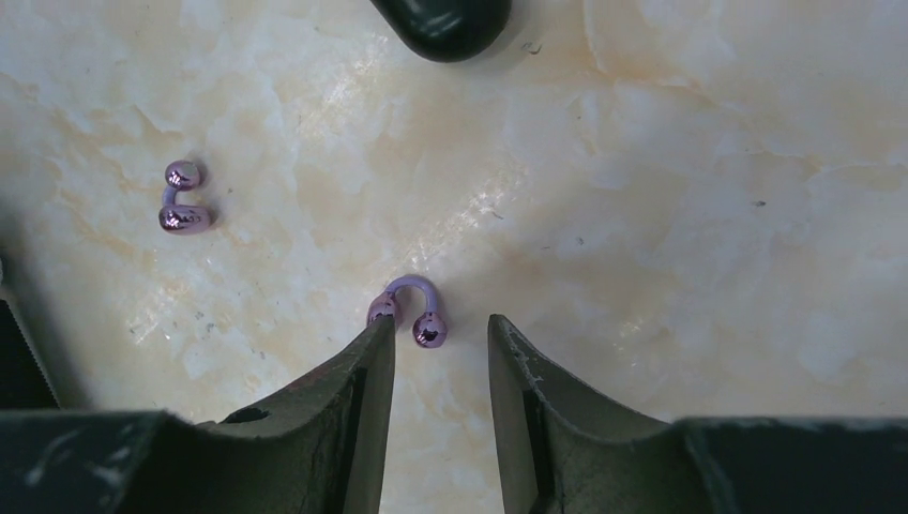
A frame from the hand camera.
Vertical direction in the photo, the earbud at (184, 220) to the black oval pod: up.
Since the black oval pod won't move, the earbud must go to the right in the image to meet it.
